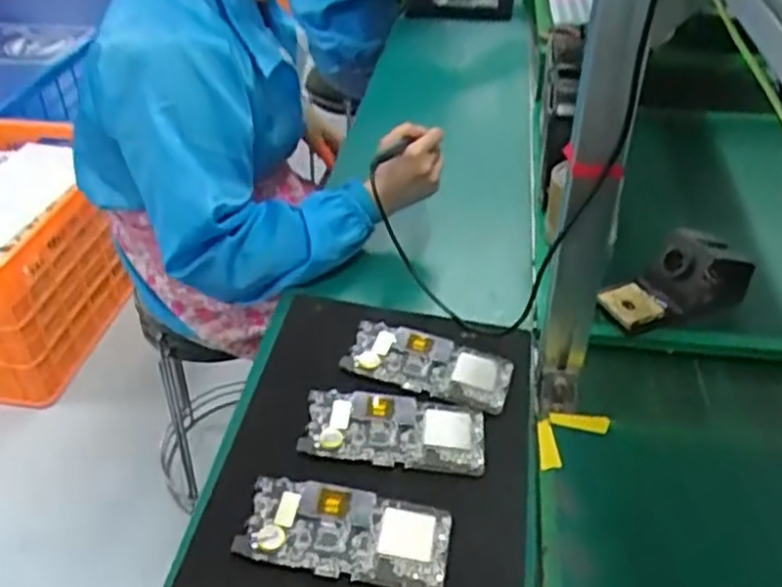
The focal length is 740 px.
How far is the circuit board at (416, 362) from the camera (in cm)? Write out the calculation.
Endpoints: (352, 345), (508, 389)
Physical size: about 15.7 cm
Size in the image = sqrt((508 - 352)^2 + (389 - 345)^2) = 162 px
Depth = focal length * physical size / size in the image = 740 * 15.7 / 162 = 71.7 cm
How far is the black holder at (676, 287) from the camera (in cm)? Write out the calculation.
Endpoints: (623, 330), (727, 243)
Physical size: about 14.7 cm
Size in the image = sqrt((727 - 623)^2 + (330 - 243)^2) = 136 px
Depth = focal length * physical size / size in the image = 740 * 14.7 / 136 = 80.0 cm
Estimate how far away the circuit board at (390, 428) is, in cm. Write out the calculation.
Endpoints: (308, 420), (484, 443)
Physical size: about 15.7 cm
Size in the image = sqrt((484 - 308)^2 + (443 - 420)^2) = 177 px
Depth = focal length * physical size / size in the image = 740 * 15.7 / 177 = 65.6 cm
